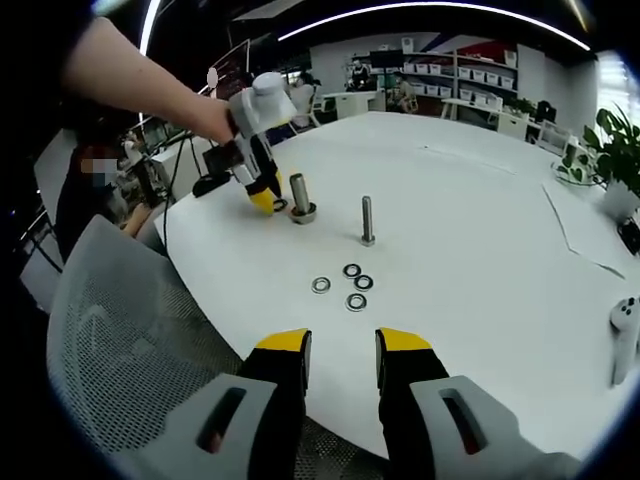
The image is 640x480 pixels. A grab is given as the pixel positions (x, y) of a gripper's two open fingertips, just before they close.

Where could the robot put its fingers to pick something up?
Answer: [[346, 222], [388, 221]]

